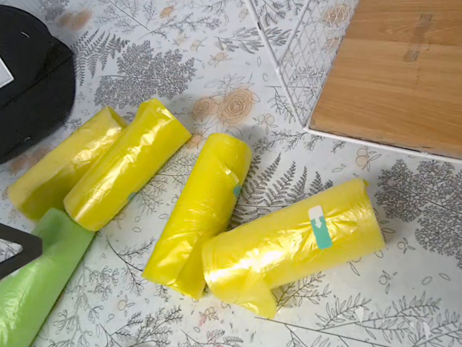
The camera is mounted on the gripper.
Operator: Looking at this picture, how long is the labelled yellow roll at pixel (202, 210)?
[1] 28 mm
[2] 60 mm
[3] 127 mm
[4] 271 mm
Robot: [3]
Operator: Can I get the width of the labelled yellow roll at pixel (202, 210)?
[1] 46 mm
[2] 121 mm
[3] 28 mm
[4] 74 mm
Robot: [1]
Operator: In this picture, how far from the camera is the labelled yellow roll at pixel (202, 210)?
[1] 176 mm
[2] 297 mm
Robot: [2]
